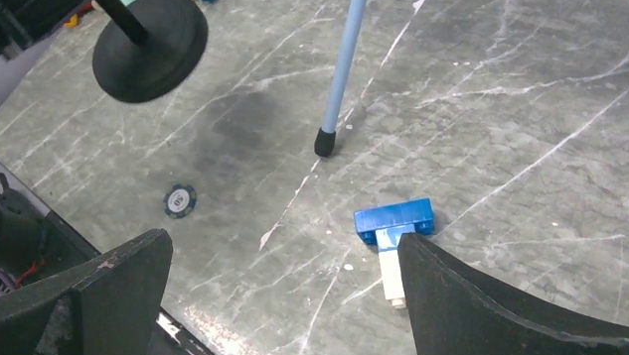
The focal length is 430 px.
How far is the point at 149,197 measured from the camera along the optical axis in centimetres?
48.3

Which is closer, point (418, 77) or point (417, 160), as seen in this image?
point (417, 160)

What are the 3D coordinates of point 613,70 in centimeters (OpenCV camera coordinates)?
(26.2, -9.4, 38.7)

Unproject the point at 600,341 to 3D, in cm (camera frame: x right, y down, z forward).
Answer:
(3.3, 1.9, 5.0)

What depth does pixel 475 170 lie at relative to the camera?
0.39 m

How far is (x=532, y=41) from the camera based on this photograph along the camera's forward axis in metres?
0.42

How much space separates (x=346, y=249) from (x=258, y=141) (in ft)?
0.51

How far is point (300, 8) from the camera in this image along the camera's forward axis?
52.5cm

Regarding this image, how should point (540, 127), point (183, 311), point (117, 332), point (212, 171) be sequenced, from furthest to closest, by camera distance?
point (212, 171) → point (183, 311) → point (540, 127) → point (117, 332)

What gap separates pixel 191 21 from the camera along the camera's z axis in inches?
14.43

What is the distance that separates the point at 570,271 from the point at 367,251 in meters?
0.16

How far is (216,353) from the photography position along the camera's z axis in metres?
0.39

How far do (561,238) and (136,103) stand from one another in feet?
1.22

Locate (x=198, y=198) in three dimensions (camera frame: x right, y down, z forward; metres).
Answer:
(-0.126, 0.023, 0.462)

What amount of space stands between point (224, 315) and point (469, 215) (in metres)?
0.24

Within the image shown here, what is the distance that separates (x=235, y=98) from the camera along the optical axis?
19.73 inches

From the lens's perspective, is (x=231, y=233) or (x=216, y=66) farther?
(x=216, y=66)

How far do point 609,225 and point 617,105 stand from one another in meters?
0.11

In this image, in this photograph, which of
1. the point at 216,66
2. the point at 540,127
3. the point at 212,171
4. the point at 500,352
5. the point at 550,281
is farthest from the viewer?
the point at 216,66

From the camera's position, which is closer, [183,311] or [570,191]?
[570,191]

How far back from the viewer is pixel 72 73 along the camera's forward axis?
0.61m

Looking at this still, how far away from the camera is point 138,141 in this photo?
1.707ft

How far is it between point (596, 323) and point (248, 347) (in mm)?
352
